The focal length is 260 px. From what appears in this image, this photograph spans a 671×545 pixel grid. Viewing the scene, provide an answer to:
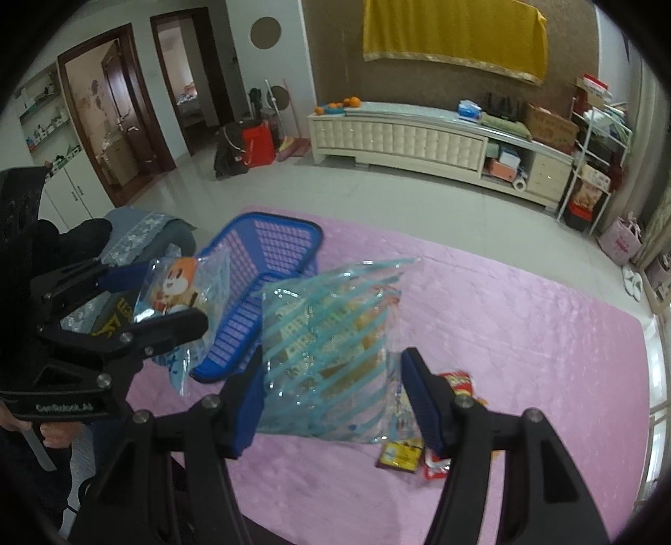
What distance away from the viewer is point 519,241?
1025 mm

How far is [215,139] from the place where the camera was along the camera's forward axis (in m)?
2.532

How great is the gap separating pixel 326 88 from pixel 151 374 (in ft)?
6.362

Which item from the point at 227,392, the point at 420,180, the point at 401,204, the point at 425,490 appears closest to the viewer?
the point at 227,392

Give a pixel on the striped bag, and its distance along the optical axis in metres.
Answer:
(327, 335), 0.114 metres

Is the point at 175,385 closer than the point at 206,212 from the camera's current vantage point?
Yes

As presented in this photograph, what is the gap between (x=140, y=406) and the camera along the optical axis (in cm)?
30.3

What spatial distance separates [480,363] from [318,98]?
1953 millimetres

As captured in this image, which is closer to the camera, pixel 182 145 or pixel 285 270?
pixel 285 270

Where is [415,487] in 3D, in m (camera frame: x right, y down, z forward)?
(0.094, 0.242, 0.226)

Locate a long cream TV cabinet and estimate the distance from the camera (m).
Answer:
(419,138), 1.226 m

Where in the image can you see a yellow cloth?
(453, 35)

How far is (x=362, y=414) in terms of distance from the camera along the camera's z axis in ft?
0.333

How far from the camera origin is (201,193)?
5.333 ft

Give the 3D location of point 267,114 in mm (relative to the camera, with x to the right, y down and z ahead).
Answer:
(-526, -1290, 1578)

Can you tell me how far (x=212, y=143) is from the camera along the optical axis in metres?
2.445

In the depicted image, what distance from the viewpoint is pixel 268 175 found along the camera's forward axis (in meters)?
1.617

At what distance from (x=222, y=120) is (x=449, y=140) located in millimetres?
2892

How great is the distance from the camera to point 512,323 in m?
0.346

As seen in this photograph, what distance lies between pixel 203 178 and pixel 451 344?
7.169ft
